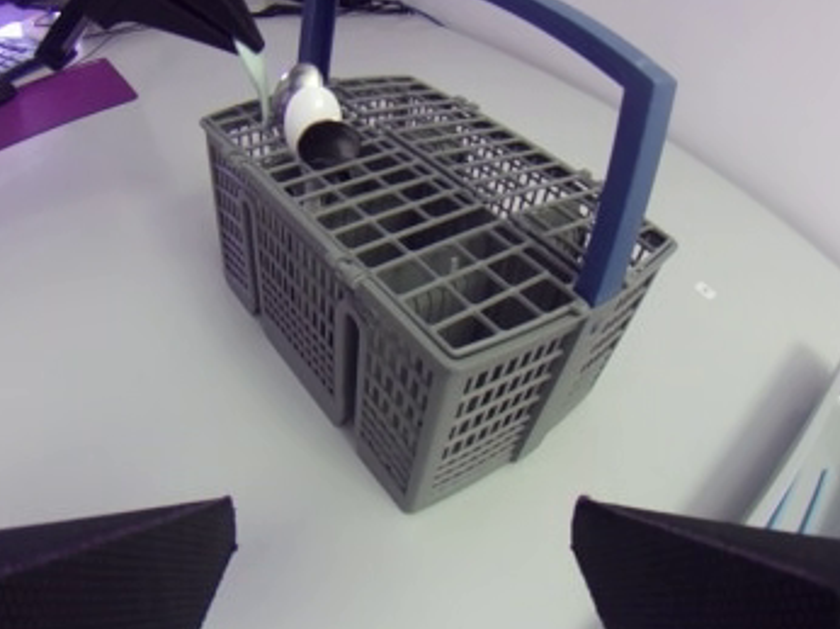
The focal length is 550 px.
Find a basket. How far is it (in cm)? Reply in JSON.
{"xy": [409, 253], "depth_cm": 20.3}
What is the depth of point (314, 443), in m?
0.286
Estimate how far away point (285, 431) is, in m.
0.288
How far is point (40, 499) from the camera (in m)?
0.240
